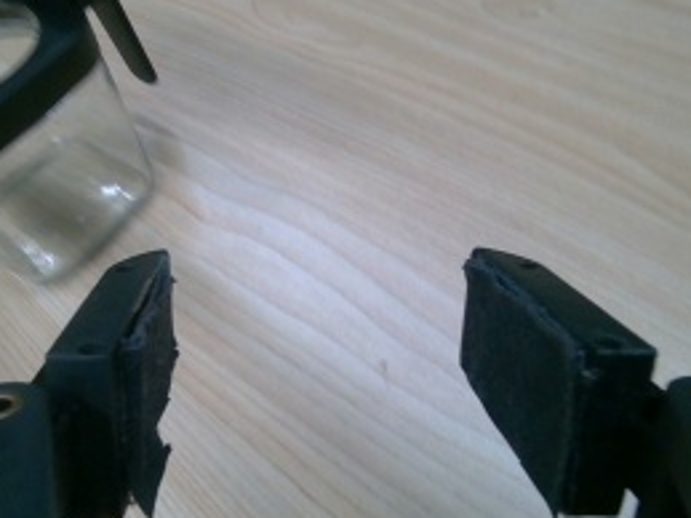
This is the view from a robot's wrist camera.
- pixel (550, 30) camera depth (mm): 294
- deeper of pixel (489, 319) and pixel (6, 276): pixel (6, 276)
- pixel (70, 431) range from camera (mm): 66
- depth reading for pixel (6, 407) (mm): 62
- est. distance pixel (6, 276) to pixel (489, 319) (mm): 207
